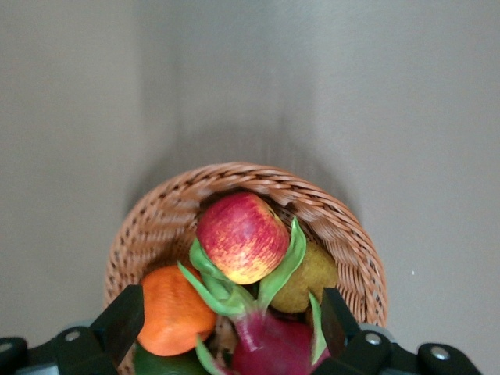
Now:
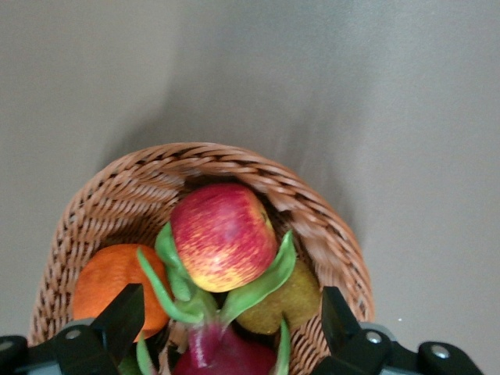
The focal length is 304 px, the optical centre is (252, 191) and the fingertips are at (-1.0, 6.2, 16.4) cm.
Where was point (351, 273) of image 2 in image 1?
[354, 238]
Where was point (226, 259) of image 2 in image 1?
[250, 251]
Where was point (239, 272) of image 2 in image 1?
[263, 260]
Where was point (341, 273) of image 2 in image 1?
[346, 241]
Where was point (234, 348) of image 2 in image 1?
[276, 329]
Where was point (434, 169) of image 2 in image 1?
[401, 138]
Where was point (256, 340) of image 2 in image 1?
[291, 318]
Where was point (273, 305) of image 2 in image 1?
[298, 283]
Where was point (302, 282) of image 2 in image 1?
[318, 258]
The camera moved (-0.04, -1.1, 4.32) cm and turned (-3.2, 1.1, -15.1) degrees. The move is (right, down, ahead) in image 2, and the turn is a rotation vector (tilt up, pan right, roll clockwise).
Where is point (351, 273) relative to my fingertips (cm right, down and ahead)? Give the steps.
Match in image 1: (354, 238)
Lens distortion: small
With the camera's turn undone = (354, 238) rotated by (3.2, -1.1, 15.1) degrees = (333, 244)
Disparity in y = 244 - 273 = -29 px
Pixels from centre = 244 - 191 = 53 px
Depth = (focal length × move down - pixels from centre × move ahead) / disparity = (304 × (-1.1) - 53 × 4.32) / (-29) = (-334.4 - 228.96) / (-29) = -563.36 / (-29) = 19.4 cm
Right of the camera = (x - centre x) × depth / focal length = (351 - 252) × 19.4 / 304 = 6.3 cm
Down from the camera = (y - centre y) × depth / focal length = (273 - 191) × 19.4 / 304 = 5.2 cm
From the fingertips = (right, down, depth) - fingertips = (6.3, 5.2, 19.4) - (-1.0, 6.2, 16.4) = (7.3, -1.0, 3.0) cm
Would the fingertips close on that exact spot? no
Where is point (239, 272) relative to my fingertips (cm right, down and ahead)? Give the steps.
Match in image 1: (263, 260)
Lens distortion: small
With the camera's turn undone = (263, 260) rotated by (3.2, -1.1, 15.1) degrees = (241, 242)
Disparity in y = 242 - 272 = -30 px
Pixels from centre = 242 - 191 = 51 px
Depth = (focal length × move down - pixels from centre × move ahead) / disparity = (304 × (-1.1) - 51 × 4.32) / (-30) = (-334.4 - 220.32) / (-30) = -554.72 / (-30) = 18.5 cm
Right of the camera = (x - centre x) × depth / focal length = (239 - 252) × 18.5 / 304 = -0.8 cm
Down from the camera = (y - centre y) × depth / focal length = (272 - 191) × 18.5 / 304 = 4.9 cm
From the fingertips = (right, down, depth) - fingertips = (-0.8, 4.9, 18.5) - (-1.0, 6.2, 16.4) = (0.2, -1.3, 2.1) cm
Would the fingertips close on that exact spot? no
